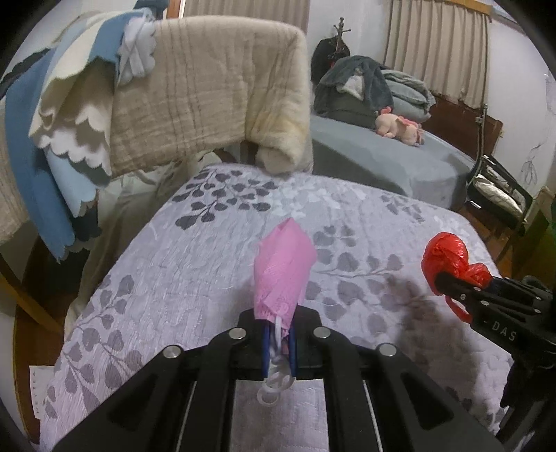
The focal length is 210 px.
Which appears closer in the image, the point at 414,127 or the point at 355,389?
the point at 355,389

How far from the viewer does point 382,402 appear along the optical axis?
0.046 metres

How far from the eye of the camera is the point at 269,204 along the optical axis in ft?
0.965

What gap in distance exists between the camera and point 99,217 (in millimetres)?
957

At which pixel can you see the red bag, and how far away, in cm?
(448, 257), 14.3 cm

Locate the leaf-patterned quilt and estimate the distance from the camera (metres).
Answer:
[209, 264], 0.207 metres

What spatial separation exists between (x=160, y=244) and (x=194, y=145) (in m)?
0.210

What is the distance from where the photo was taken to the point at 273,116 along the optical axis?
1.089 feet

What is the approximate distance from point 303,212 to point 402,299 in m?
0.168

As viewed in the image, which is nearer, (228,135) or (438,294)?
(438,294)

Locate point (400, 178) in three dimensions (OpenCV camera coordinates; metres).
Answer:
(0.384, -0.183, 0.571)

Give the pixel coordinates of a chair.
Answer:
[500, 188]

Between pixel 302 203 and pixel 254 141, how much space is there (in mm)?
174

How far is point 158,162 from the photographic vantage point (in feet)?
1.064

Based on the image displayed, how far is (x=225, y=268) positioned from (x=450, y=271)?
21.4 centimetres

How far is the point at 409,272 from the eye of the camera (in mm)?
221

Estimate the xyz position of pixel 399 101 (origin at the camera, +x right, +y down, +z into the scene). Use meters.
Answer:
(0.789, -0.880, 1.007)

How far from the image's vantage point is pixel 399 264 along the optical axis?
23.1cm

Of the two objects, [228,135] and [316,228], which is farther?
[228,135]

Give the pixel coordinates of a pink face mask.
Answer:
(281, 275)

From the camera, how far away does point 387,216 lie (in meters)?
0.301
